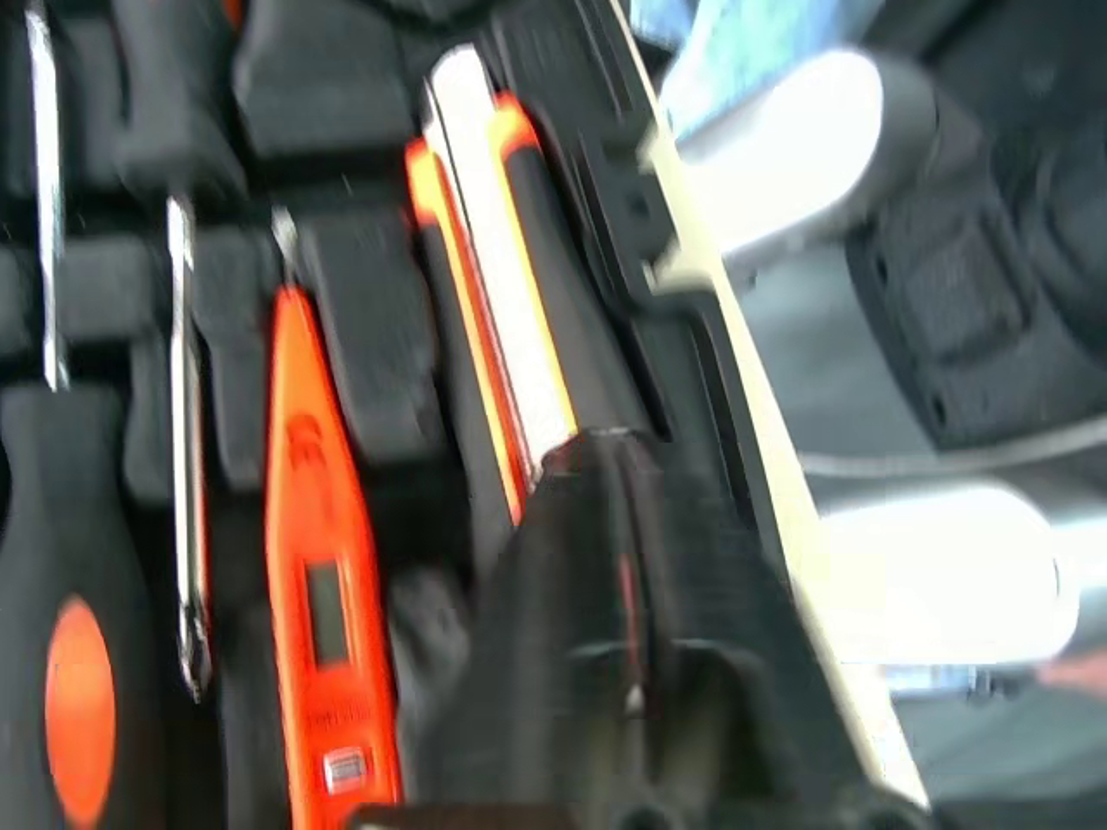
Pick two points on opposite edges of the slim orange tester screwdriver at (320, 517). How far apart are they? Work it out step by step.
True size ≈ 1.6 cm
Endpoints: (267, 522), (366, 513)
Apparent size = √((366 − 267)² + (522 − 513)²) = 99 px
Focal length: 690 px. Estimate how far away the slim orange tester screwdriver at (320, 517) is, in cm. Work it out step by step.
Depth = focal length × true size / apparent size = 690 × 1.6 / 99 = 11.2 cm
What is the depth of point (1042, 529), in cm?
26.9
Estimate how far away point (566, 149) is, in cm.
14.6
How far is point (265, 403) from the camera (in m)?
0.12
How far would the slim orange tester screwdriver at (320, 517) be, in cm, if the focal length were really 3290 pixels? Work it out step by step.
Depth = focal length × true size / apparent size = 3290 × 1.6 / 99 = 53.2 cm
